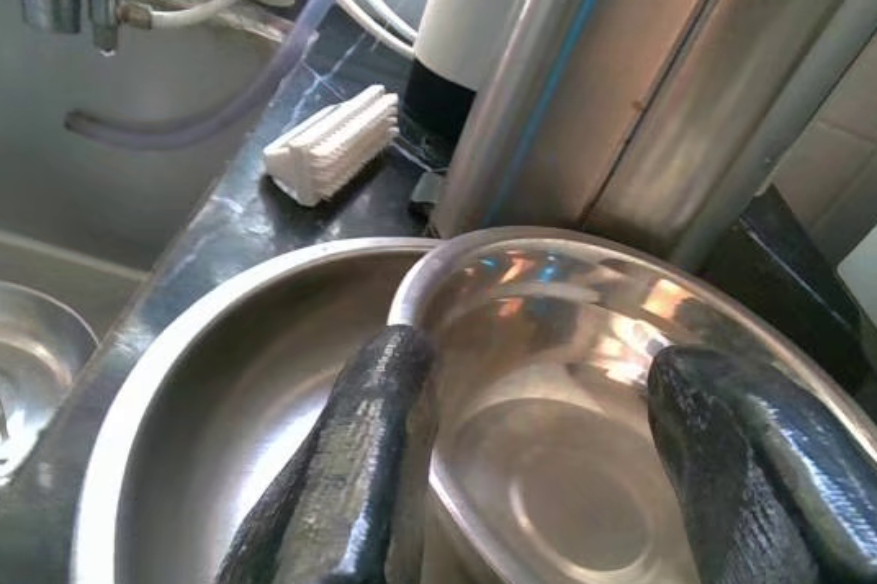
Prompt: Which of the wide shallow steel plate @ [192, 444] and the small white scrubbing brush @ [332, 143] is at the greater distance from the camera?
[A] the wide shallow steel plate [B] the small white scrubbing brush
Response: B

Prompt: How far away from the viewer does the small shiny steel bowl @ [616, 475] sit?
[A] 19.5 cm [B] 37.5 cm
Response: A

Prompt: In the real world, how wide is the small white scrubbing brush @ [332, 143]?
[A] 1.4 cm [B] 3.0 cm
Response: B

